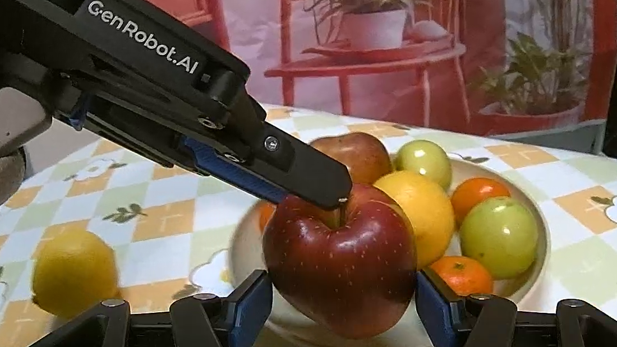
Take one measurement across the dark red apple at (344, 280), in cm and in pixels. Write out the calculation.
Real size ≈ 4.3 cm
Edges: (332, 211), (355, 338)
Size in pixels = √((355 - 332)² + (338 - 211)²) = 129 px
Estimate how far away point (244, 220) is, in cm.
27.7
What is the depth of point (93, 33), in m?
0.085
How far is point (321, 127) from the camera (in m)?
0.475
